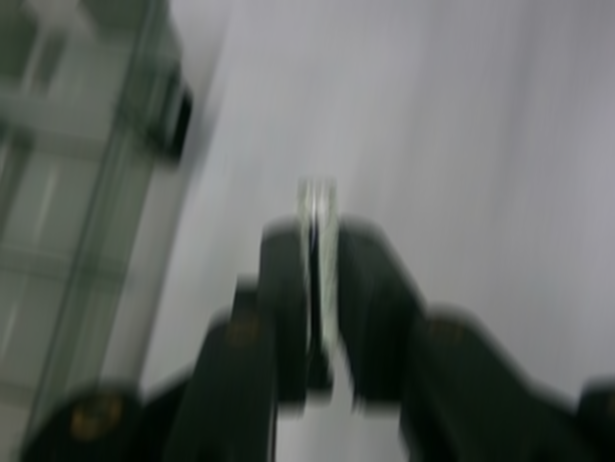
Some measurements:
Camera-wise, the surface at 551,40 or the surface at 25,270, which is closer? surface at 25,270
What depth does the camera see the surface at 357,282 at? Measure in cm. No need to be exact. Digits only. 8
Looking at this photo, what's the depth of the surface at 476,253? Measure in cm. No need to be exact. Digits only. 16
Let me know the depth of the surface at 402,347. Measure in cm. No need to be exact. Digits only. 8
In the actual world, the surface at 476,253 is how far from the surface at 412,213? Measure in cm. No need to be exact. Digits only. 3
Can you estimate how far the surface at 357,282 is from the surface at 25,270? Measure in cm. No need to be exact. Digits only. 14
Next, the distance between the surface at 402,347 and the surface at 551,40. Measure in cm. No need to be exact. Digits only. 16
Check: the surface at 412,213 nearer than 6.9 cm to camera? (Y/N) N
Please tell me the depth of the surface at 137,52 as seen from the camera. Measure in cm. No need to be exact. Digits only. 13
